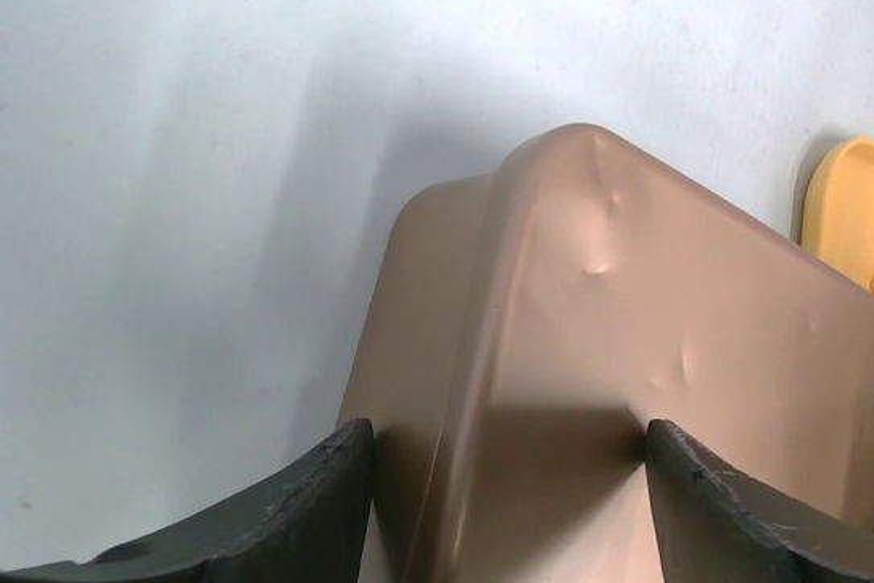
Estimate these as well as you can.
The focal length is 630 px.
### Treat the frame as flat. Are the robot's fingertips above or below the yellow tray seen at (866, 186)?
In the frame, the robot's fingertips are below the yellow tray seen at (866, 186).

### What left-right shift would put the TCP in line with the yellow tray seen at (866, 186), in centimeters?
17.6cm right to line up with the yellow tray seen at (866, 186).

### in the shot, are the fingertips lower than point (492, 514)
No.

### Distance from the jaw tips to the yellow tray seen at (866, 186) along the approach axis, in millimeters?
That'd be 184mm.

